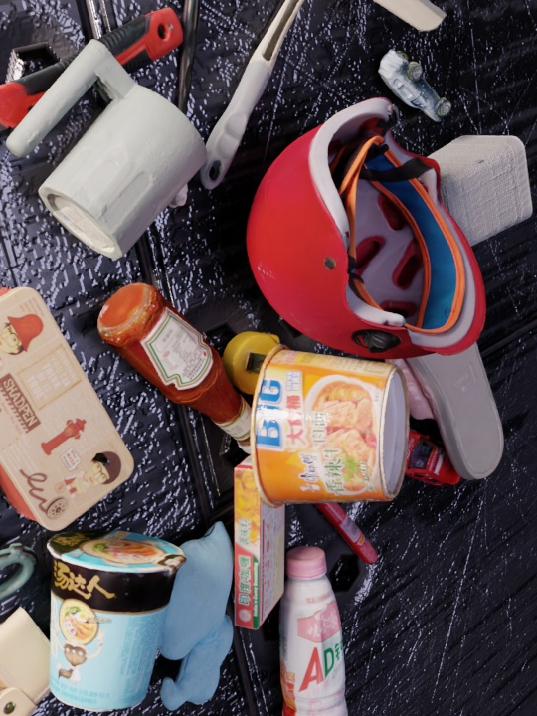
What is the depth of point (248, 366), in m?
0.82
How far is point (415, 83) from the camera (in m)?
0.88
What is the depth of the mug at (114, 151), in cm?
67.1
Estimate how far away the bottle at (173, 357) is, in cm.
77.6
